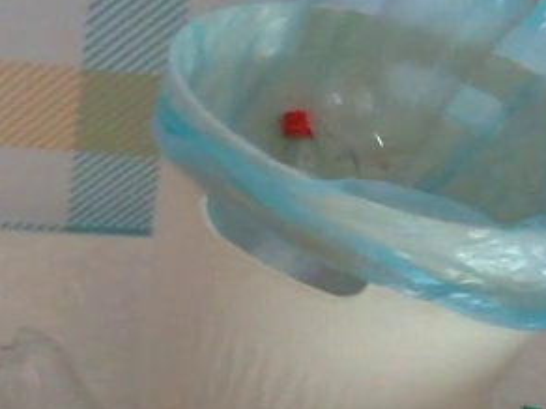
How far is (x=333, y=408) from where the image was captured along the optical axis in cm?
38.5

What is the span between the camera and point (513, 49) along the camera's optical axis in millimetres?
505

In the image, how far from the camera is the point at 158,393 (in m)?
0.467

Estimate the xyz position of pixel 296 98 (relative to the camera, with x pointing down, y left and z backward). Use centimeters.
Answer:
(-7.5, -1.5, -53.6)

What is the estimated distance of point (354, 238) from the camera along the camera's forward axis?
309mm

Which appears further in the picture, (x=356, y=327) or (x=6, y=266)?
(x=6, y=266)

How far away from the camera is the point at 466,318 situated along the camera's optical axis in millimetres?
343

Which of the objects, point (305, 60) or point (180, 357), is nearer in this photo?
point (180, 357)

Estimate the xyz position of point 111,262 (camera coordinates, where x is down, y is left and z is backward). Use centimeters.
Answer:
(5.7, 15.8, -70.4)

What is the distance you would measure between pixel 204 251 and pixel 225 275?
1.6 centimetres

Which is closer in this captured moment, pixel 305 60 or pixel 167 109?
pixel 167 109

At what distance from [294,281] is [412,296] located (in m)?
0.055

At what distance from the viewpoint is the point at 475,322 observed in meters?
0.343

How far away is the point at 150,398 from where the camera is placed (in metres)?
0.486

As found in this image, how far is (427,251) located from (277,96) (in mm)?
244

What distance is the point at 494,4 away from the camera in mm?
343

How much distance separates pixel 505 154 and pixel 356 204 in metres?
0.231

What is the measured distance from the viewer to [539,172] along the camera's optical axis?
0.477 m

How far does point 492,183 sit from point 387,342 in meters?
0.196

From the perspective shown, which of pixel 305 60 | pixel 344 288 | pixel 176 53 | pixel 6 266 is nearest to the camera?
pixel 344 288

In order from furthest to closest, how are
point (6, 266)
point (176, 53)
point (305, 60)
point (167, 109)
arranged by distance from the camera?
point (6, 266) → point (305, 60) → point (176, 53) → point (167, 109)

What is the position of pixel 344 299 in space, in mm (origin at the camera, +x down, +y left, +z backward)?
(44, -33, -341)
